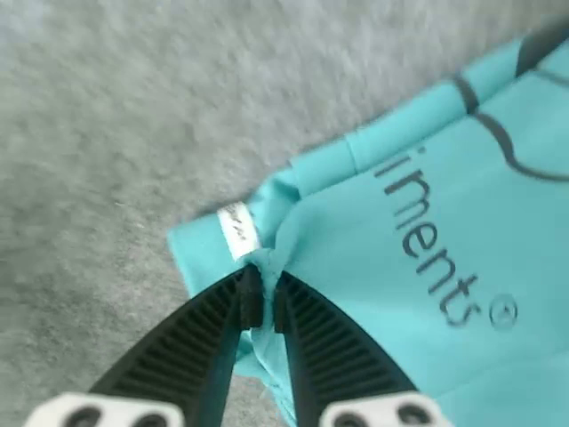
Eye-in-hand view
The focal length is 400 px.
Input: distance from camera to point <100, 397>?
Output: It's roughly 2.9 in from the lens.
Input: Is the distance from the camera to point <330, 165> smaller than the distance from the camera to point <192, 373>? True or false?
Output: false
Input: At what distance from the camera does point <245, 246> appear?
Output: Looks like 5.7 in.
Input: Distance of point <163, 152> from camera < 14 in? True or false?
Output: true
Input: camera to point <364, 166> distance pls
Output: Point <364, 166> sits about 5.5 in away.
